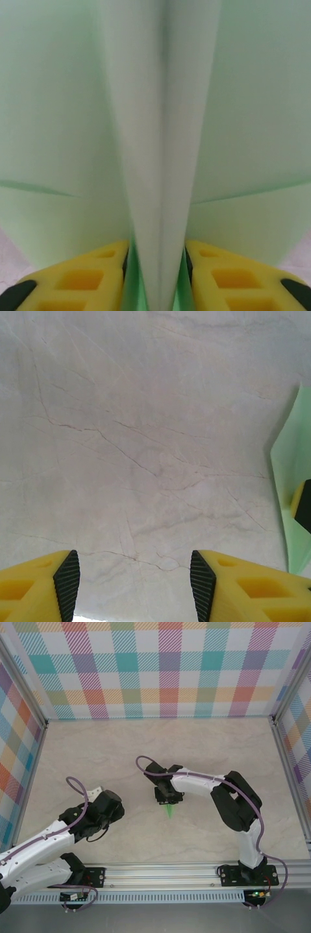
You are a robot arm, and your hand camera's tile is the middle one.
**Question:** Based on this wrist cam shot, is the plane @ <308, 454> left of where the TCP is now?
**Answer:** no

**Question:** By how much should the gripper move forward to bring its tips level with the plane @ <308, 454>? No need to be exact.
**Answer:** 18 cm

